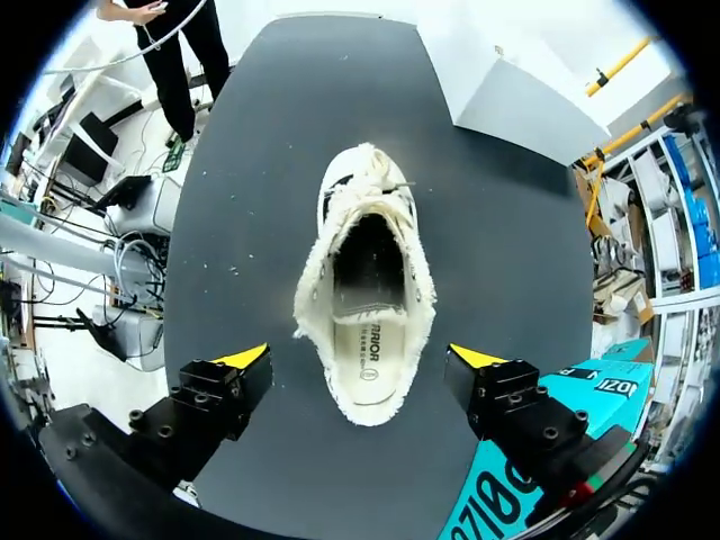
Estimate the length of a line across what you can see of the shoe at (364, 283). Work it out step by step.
Actual size: about 8.3 cm
Opposite edges: (303, 270), (435, 300)
Size in pixels = sqrt((435 - 303)^2 + (300 - 270)^2) = 135 px
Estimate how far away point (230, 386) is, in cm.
6.8
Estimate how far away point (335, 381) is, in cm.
17.6
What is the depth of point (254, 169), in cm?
24.6
